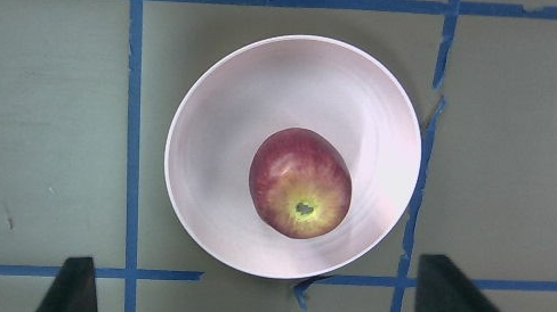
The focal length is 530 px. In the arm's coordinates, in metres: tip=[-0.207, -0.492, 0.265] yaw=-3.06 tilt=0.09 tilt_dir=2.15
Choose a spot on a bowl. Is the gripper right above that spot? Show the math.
Bowl: pixel (319, 84)
Spot straight below the gripper: (224, 97)
Gap right in the image: about 0.073 m
Gap up in the image: about 0.008 m
Image right, in the arm's axes = (cos(yaw), sin(yaw)) = (cos(-3.06), sin(-3.06)) = (-0.997, -0.082)
Image up, in the arm's axes = (-sin(yaw), cos(yaw)) = (0.082, -0.997)
Move = gap right * image right + gap up * image up = 0.073 * (-0.997, -0.082) + 0.008 * (0.082, -0.997) = (-0.072, -0.014) m
New position = tip + move = (-0.207, -0.492) + (-0.072, -0.014) = (-0.279, -0.506) m
Length of the move = sqrt((-0.072)^2 + (-0.014)^2) = 0.073 m
Lined up (within 0.02 m)? 0.073 >= 0.02, so no
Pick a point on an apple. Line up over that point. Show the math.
Apple: pixel (299, 173)
Spot straight below the gripper: (224, 97)
Gap right in the image: about 0.048 m
Gap up in the image: about -0.040 m
Image right, in the arm's axes = (cos(yaw), sin(yaw)) = (cos(-3.06), sin(-3.06)) = (-0.997, -0.082)
Image up, in the arm's axes = (-sin(yaw), cos(yaw)) = (0.082, -0.997)
Move = gap right * image right + gap up * image up = 0.048 * (-0.997, -0.082) + (-0.040) * (0.082, -0.997) = (-0.051, 0.036) m
New position = tip + move = (-0.207, -0.492) + (-0.051, 0.036) = (-0.258, -0.456) m
Length of the move = sqrt((-0.051)^2 + 0.036^2) = 0.062 m
Lined up before the move (within 0.02 m)? 0.062 >= 0.02, so no
